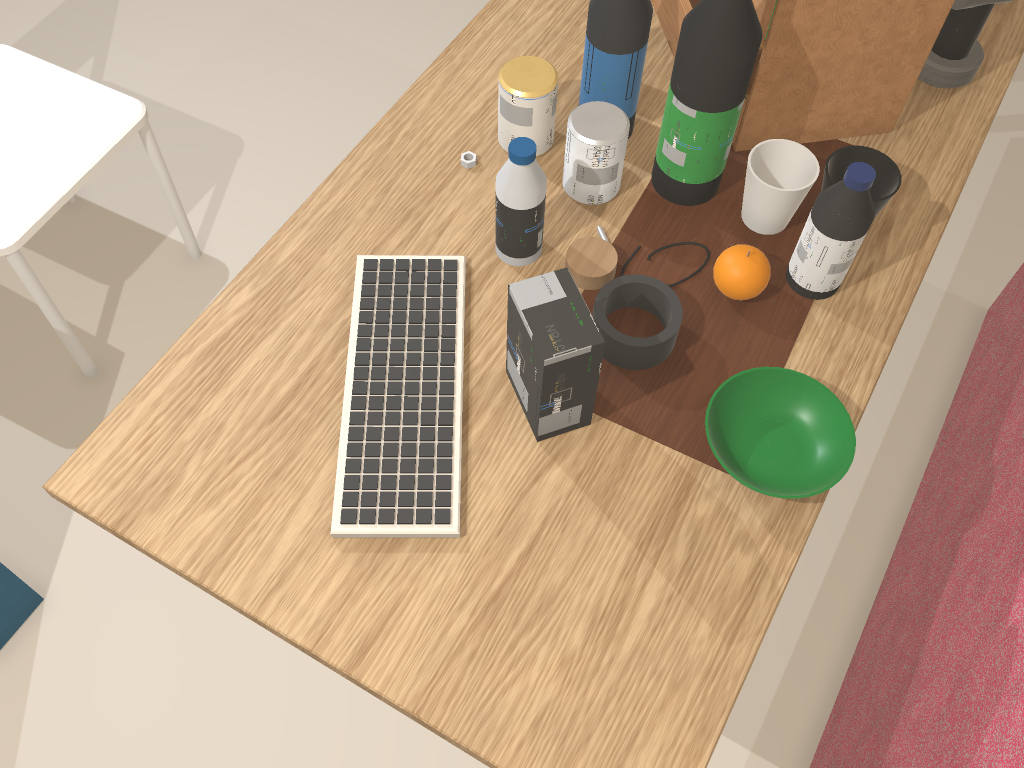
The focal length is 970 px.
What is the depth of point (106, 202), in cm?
241.9
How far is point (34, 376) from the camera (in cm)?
215.2
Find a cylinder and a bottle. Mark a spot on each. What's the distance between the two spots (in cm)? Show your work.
Cylinder: pixel (591, 262), depth ≈ 114.5 cm
Bottle: pixel (833, 234), depth ≈ 105.7 cm
Offset in the image plane ≈ 25.8 cm
Depth offset = 114.5 - 105.7 = 8.8 cm
Distance = sqrt(offset in the image plane^2 + depth offset^2) = sqrt(25.8^2 + 8.8^2) = 27.3 cm
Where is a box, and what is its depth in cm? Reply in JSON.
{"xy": [553, 353], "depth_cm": 91.2}
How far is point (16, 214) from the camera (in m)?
1.80
